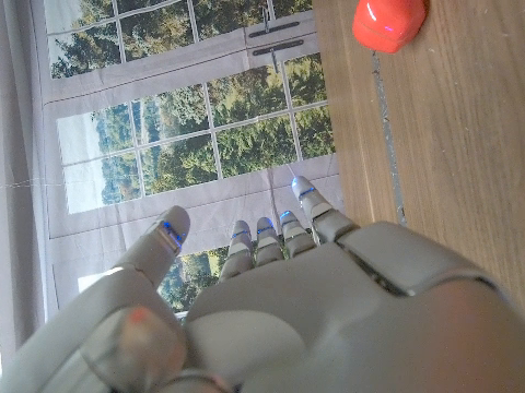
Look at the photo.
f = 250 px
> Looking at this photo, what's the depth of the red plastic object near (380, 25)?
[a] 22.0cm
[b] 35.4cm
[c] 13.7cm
[a] 22.0cm
